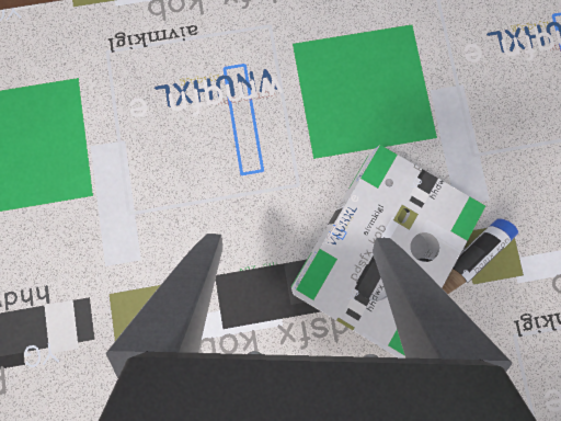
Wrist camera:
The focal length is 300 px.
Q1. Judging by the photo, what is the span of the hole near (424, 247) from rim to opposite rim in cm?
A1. 2.2 centimetres

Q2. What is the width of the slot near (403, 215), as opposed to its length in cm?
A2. 0.7 centimetres

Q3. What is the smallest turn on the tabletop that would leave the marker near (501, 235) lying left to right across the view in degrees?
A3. 42°

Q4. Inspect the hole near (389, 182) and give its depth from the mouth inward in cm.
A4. 0.6 centimetres

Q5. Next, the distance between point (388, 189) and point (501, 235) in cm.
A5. 10.2 centimetres

